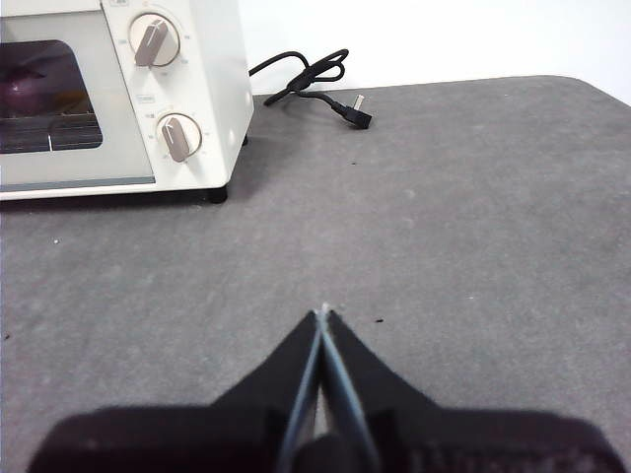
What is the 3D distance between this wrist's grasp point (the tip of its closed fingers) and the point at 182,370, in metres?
0.174

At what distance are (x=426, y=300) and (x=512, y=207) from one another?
151 mm

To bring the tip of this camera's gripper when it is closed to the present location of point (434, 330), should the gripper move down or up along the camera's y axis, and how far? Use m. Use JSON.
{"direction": "down", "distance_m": 0.031}

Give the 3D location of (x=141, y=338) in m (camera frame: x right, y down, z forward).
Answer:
(-0.118, 0.067, 0.289)

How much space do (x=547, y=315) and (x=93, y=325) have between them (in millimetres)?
300

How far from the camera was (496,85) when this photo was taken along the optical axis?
69.6 centimetres

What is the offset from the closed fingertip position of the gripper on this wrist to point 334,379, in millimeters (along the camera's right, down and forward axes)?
(2, 3, -24)

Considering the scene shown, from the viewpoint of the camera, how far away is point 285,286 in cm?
32.5

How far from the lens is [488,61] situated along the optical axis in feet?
2.300

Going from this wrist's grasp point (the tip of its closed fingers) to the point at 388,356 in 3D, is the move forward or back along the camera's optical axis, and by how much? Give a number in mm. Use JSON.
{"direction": "forward", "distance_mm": 143}

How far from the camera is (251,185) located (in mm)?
461

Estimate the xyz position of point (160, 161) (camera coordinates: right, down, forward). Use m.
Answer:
(-0.141, -0.064, 0.386)

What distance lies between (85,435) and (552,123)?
23.96 inches

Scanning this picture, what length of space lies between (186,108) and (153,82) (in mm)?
31

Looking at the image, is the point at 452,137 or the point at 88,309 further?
the point at 452,137

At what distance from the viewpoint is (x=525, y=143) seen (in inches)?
19.99

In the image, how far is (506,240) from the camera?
356 mm

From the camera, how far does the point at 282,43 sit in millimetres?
677

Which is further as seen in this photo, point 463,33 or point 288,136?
point 463,33

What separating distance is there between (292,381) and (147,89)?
32.9 centimetres

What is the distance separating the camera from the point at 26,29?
1.071ft

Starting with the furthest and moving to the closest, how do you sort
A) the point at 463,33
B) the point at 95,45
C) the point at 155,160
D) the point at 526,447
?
the point at 463,33
the point at 155,160
the point at 95,45
the point at 526,447

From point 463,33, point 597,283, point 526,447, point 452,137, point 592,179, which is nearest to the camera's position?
point 526,447

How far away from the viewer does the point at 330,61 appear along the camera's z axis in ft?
2.142

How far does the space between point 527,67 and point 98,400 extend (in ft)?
2.410

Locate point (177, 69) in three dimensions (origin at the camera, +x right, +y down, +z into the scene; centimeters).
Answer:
(-11.2, -12.8, 34.5)

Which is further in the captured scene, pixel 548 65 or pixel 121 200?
pixel 548 65
